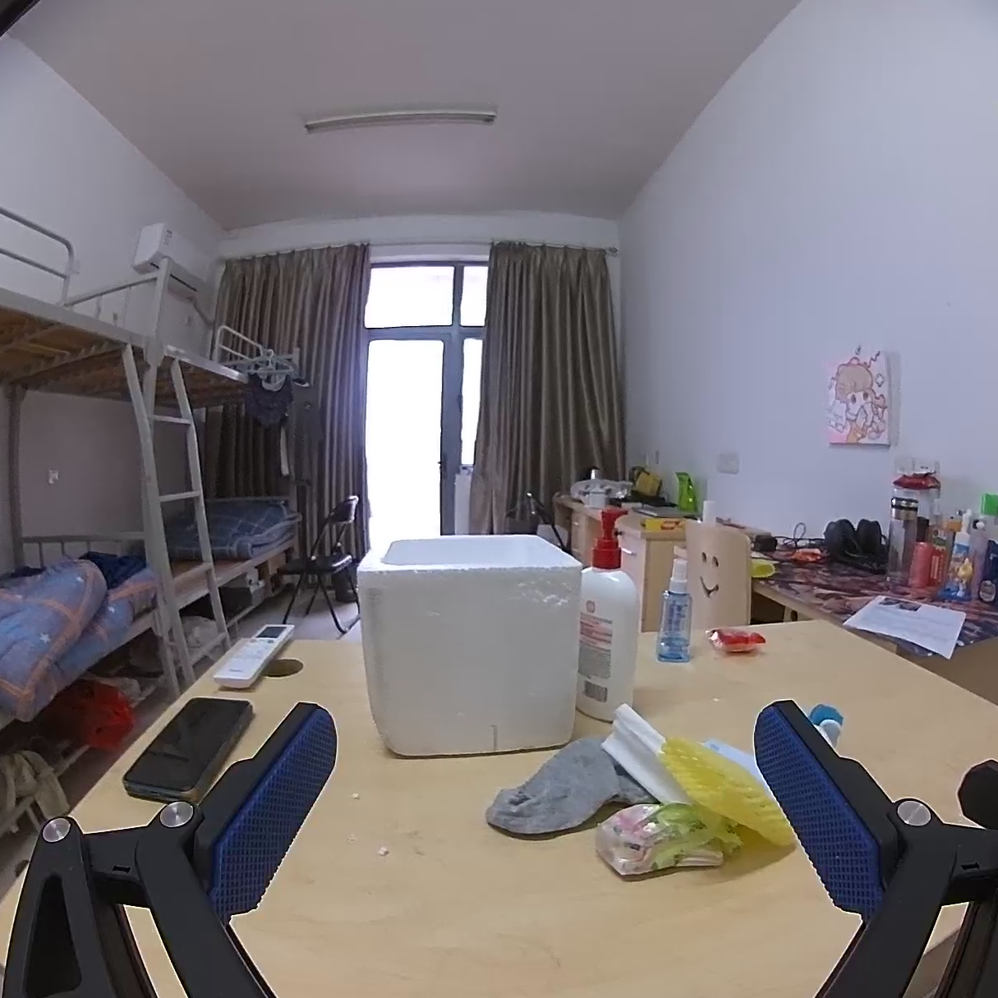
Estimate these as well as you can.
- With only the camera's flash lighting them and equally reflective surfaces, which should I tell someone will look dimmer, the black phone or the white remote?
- The white remote
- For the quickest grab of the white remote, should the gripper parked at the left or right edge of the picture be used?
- Left
